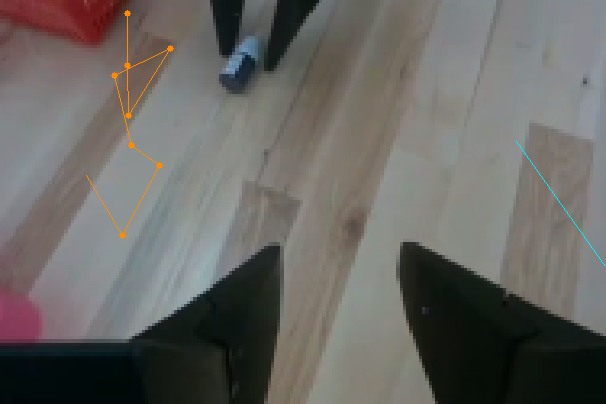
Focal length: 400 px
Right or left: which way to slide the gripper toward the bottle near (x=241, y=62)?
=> left
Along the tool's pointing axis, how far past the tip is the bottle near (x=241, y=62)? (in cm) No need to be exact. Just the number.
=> 19
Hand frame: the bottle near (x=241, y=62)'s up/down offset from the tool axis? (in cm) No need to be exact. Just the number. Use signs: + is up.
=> +5
